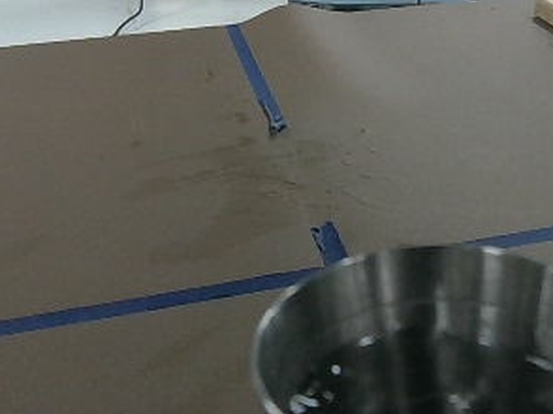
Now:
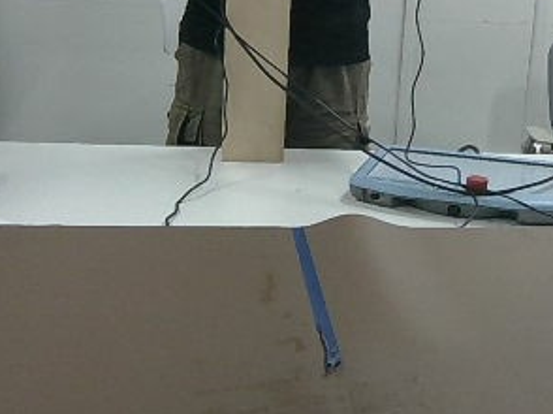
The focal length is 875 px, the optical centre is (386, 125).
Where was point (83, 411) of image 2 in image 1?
[20, 194]
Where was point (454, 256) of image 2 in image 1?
[395, 31]
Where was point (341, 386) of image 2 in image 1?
[287, 145]
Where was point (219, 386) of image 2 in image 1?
[161, 159]
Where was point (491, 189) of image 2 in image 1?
out of view
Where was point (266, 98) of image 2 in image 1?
out of view
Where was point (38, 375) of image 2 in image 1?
out of view
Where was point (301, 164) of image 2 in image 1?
out of view
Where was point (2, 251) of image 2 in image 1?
out of view
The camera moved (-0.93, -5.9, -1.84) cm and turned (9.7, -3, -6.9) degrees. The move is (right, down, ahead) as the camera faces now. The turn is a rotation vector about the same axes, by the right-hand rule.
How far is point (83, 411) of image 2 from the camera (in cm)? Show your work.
Match in image 1: (20, 194)
Lens distortion: small
Corrected for the turn = (20, 194) rotated by (-9.7, 3, 6.9) degrees = (50, 301)
Parallax in y = 301 - 411 = -110 px
Pixels from centre = 301 - 125 = 176 px
Depth = (focal length * move down - pixels from centre * move ahead) / parallax = (875 * (-5.9) - 176 * (-1.84)) / (-110) = (-5162.5 - (-323.84)) / (-110) = -4838.66 / (-110) = 44.0 cm
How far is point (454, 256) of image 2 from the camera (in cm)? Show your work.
Match in image 1: (395, 31)
Lens distortion: small
Corrected for the turn = (395, 31) rotated by (-9.7, 3, 6.9) degrees = (443, 184)
Parallax in y = 184 - 256 = -72 px
Pixels from centre = 184 - 125 = 59 px
Depth = (focal length * move down - pixels from centre * move ahead) / parallax = (875 * (-5.9) - 59 * (-1.84)) / (-72) = (-5162.5 - (-108.56)) / (-72) = -5053.94 / (-72) = 70.2 cm
